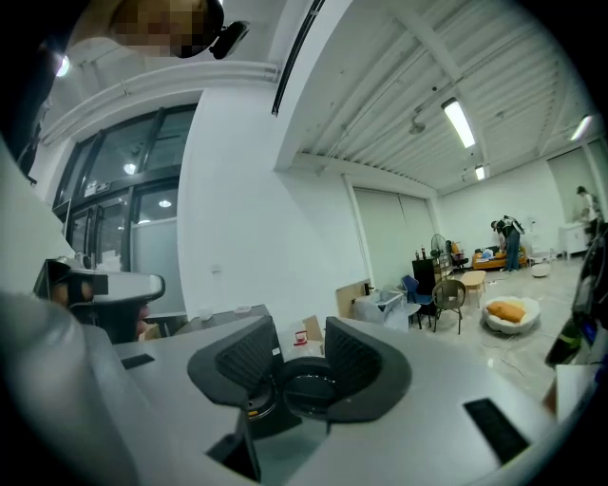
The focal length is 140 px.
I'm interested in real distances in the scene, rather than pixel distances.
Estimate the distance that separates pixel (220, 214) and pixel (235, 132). approximately 1.2 metres
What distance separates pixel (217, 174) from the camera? approximately 1.4 metres
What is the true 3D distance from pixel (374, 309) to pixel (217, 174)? approximately 2.3 metres
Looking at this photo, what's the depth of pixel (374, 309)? approximately 1.4 metres
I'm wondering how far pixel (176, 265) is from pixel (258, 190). approximately 1.3 metres
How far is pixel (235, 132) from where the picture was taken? approximately 1.6 metres
